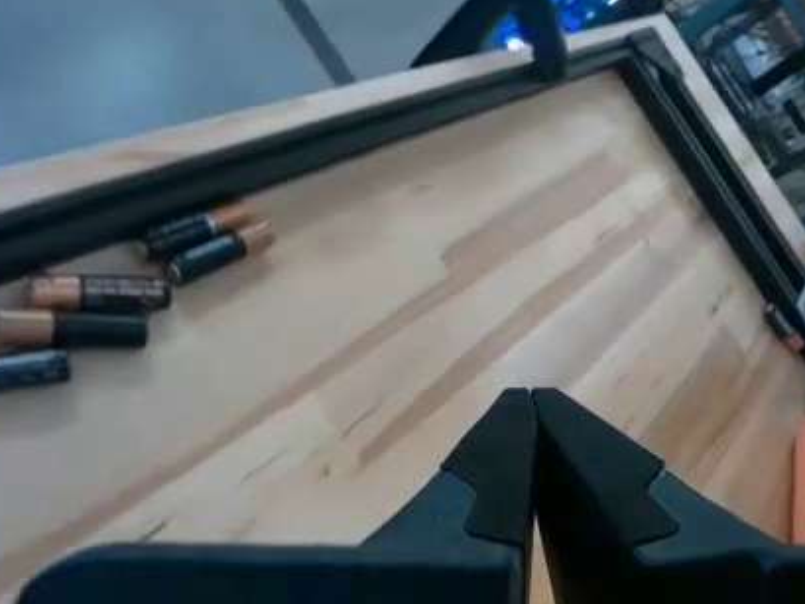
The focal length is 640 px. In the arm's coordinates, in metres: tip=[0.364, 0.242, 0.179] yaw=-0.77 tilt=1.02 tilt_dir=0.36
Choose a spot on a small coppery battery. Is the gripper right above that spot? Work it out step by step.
Small coppery battery: pixel (93, 294)
Where the gripper would land: (228, 564)
Error right in the image ≈ -0.073 m
Error up in the image ≈ 0.088 m
Image right, in the arm's axes = (cos(yaw), sin(yaw)) = (cos(-0.77), sin(-0.77)) = (0.718, -0.696)
Image up, in the arm's axes = (-sin(yaw), cos(yaw)) = (0.696, 0.718)
Move = error right × image right + error up × image up = -0.073 × (0.718, -0.696) + 0.088 × (0.696, 0.718) = (0.009, 0.114) m
Target = tip + move = (0.364, 0.242) + (0.009, 0.114) = (0.373, 0.356) m
Length of the move = √(0.009² + 0.114²) = 0.114 m
Lined up (within 0.02 m)? 0.114 ≥ 0.02, so no
